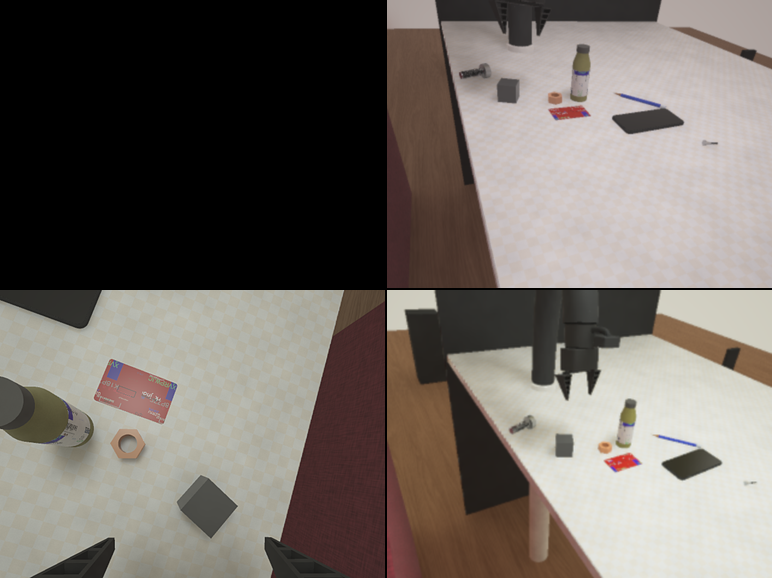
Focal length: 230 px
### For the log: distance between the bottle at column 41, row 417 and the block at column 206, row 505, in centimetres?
The bottle at column 41, row 417 and the block at column 206, row 505 sit about 16.3 centimeters from each other.

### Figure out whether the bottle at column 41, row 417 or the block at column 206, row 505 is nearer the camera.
The block at column 206, row 505 and the bottle at column 41, row 417 differ in depth, and the closer of them is the bottle.

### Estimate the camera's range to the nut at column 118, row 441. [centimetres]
The nut at column 118, row 441 sits 25.0 centimeters from the camera.

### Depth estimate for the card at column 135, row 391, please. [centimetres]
The card at column 135, row 391 has a depth from the camera of 27.3 centimeters.

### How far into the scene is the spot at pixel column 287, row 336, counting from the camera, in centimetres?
The spot at pixel column 287, row 336 lies at roughly 31.4 centimeters from the camera.

